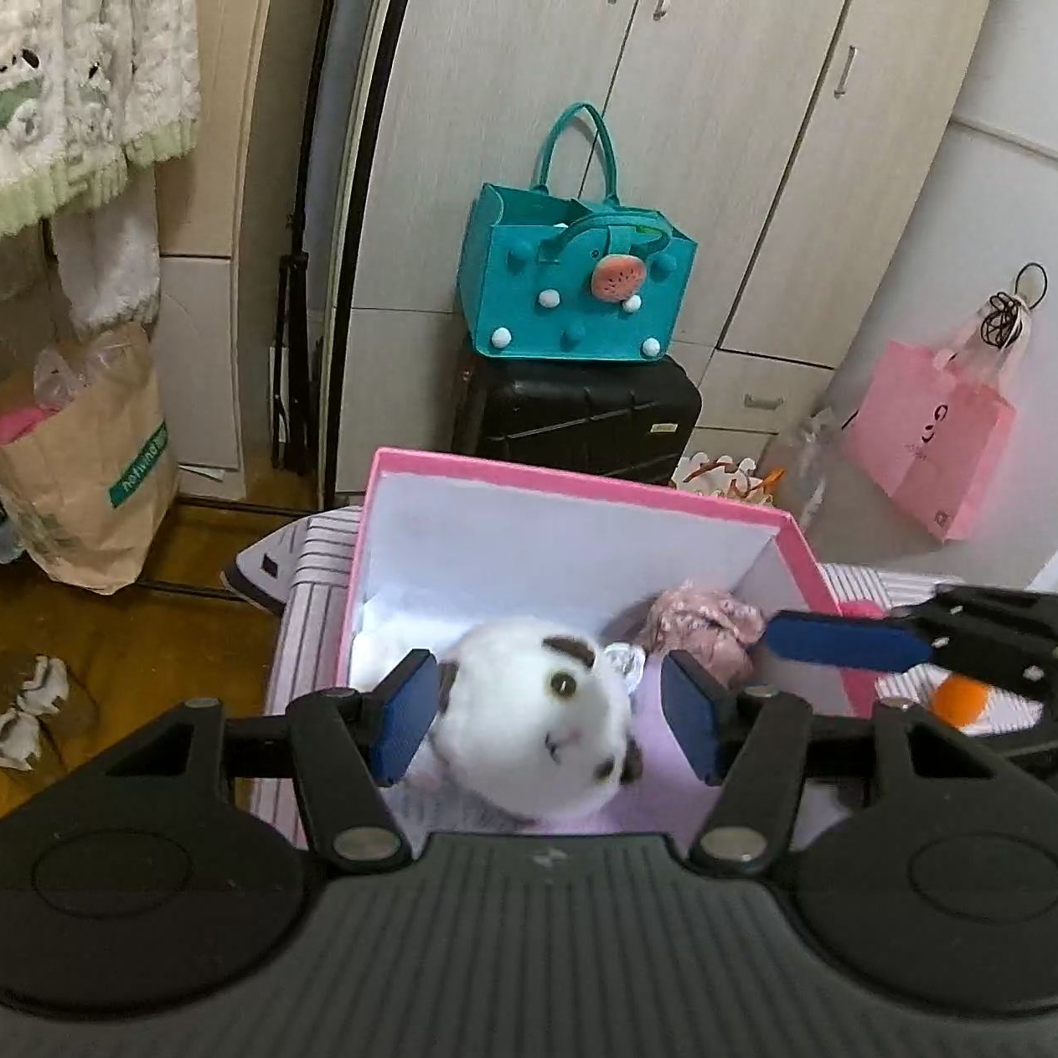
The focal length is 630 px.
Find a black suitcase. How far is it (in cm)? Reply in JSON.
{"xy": [582, 414], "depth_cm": 86.0}
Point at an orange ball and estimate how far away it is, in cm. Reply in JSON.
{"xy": [958, 699], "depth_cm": 34.8}
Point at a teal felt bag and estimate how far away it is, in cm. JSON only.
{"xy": [573, 277], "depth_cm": 76.6}
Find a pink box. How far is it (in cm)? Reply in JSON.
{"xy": [582, 482], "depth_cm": 27.4}
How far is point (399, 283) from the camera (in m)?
0.88
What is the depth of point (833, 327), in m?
1.16
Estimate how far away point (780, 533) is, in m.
0.30
